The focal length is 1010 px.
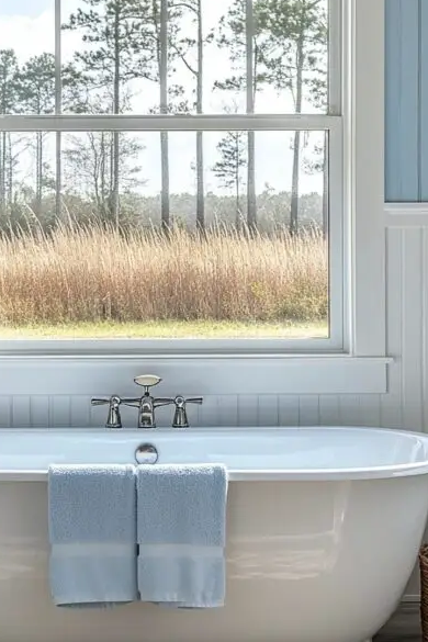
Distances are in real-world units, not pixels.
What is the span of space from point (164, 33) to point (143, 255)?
0.77 metres

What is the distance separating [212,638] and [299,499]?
17.9 inches

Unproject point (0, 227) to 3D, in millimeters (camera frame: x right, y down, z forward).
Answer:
(-738, -322, 3451)

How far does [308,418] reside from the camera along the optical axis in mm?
3429

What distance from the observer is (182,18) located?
3.45m

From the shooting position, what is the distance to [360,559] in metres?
2.72

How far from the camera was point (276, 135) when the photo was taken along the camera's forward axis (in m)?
3.49

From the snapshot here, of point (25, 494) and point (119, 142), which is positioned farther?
point (119, 142)

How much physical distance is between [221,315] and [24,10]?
4.11 feet

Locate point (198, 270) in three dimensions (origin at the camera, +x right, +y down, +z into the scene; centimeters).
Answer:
(-6, -18, 350)

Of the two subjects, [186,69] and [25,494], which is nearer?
[25,494]

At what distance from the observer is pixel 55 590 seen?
101 inches

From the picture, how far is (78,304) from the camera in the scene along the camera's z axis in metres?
3.48

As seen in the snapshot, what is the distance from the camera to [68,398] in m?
3.37

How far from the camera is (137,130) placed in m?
3.45

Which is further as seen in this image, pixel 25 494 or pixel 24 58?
pixel 24 58

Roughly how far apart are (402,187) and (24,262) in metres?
1.31

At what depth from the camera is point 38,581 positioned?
265cm

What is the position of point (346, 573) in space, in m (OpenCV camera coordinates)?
(0.35, 0.67, 2.71)

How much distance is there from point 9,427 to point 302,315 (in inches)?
42.2

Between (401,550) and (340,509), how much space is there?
238mm
